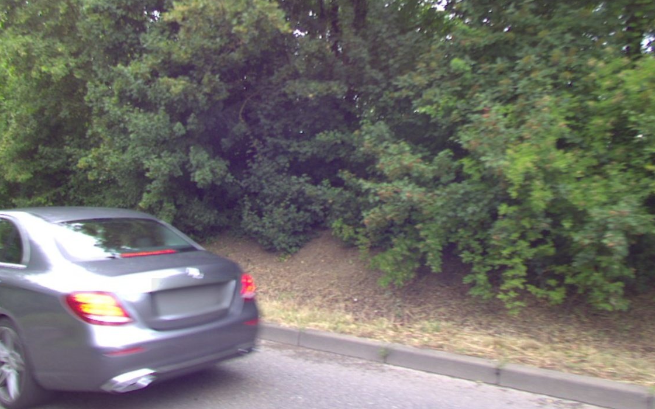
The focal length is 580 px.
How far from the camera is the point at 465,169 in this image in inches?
302

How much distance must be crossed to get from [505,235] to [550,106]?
153 cm

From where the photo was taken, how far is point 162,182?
9474 millimetres

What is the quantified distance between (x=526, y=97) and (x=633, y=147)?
49.2 inches

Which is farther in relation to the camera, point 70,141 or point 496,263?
point 70,141

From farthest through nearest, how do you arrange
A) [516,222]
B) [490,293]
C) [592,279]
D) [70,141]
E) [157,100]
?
[70,141] > [157,100] > [516,222] > [490,293] > [592,279]

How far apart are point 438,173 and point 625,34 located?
235 centimetres

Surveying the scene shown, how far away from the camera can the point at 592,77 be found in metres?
6.62

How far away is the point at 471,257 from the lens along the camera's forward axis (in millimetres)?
7504

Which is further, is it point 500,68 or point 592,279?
point 500,68

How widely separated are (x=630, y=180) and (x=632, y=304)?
1.16 meters

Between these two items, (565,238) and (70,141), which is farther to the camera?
(70,141)

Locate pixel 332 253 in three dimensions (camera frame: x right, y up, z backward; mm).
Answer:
(52, -709, -8748)

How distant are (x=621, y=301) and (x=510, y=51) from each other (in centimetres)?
292

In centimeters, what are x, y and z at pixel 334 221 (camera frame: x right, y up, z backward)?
(8, -24, -853)

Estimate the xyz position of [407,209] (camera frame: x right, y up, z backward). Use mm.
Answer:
(911, -55, -6973)

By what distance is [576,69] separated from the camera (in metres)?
6.36

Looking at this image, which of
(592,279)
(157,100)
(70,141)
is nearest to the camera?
(592,279)

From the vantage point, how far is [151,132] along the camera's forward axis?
8886 mm

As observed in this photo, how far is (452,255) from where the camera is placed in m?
7.67

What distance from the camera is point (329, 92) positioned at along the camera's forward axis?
319 inches

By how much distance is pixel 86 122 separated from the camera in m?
12.4

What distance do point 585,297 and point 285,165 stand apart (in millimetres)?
4448
